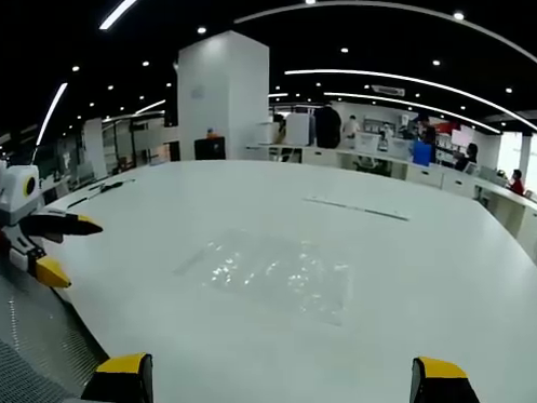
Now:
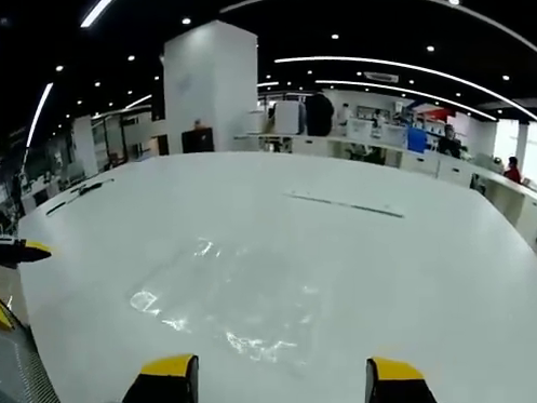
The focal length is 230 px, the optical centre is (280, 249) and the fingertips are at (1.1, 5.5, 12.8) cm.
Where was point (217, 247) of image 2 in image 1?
[246, 241]
